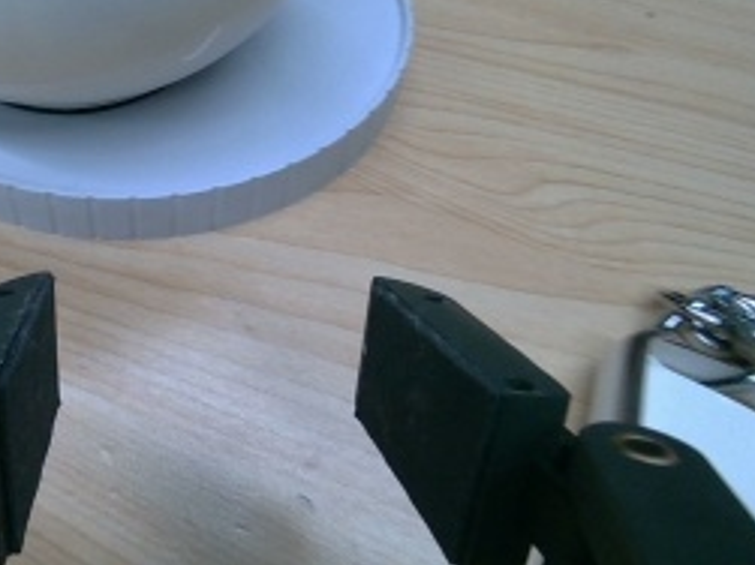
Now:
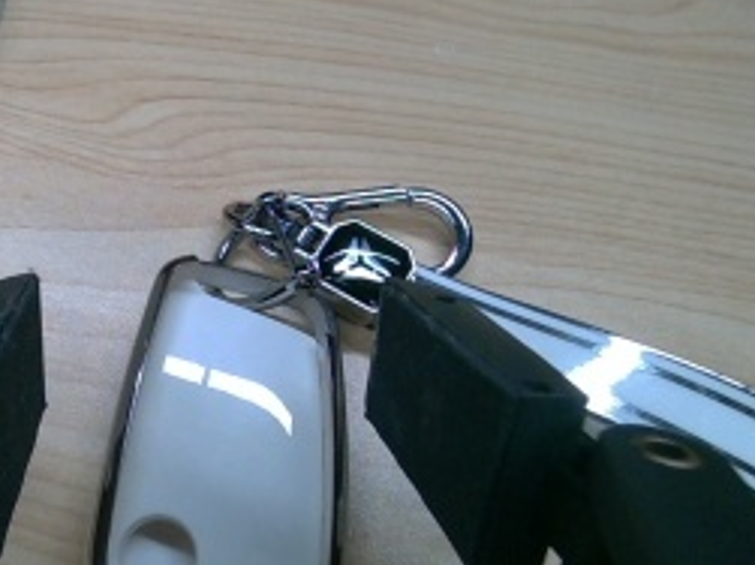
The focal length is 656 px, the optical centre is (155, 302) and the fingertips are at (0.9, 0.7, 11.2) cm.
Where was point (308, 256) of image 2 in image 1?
out of view
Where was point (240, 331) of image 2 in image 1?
[712, 410]
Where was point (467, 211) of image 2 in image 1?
out of view
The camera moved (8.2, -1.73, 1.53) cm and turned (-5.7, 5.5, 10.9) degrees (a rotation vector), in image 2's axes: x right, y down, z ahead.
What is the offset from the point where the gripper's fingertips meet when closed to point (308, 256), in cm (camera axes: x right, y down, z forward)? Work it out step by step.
In image 1: out of view, so can't triangulate
Estimated depth ≈ 13.0 cm
Right of the camera = (x - centre x) × depth / focal length = (308 - 155) × 13.0 / 656 = 3.0 cm
Down from the camera = (y - centre y) × depth / focal length = (256 - 302) × 13.0 / 656 = -0.9 cm
Offset = (right, down, depth) - fingertips = (3.0, -0.9, 13.0) - (0.9, 0.7, 11.2) = (2.1, -1.6, 1.8) cm
Between the fingers? no
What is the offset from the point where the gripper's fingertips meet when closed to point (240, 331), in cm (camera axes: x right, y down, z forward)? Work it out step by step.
In image 1: (712, 410)
Lens distortion: small
Without the rotation = (712, 410) rotated by (5.7, -5.5, -10.9) degrees = (614, 246)
Parallax in x = 614 - 240 = 374 px
Pixels from centre = 614 - 155 = 459 px
Depth = (focal length × move right - pixels from centre × move ahead) / parallax = (656 × 8.2 - 459 × 1.53) / 374 = (5379.2 - 702.27) / 374 = 4676.93 / 374 = 12.5 cm
Right of the camera = (x - centre x) × depth / focal length = (240 - 155) × 12.5 / 656 = 1.6 cm
Down from the camera = (y - centre y) × depth / focal length = (331 - 302) × 12.5 / 656 = 0.6 cm
Offset = (right, down, depth) - fingertips = (1.6, 0.6, 12.5) - (0.9, 0.7, 11.2) = (0.7, -0.1, 1.3) cm
Between the fingers? maybe
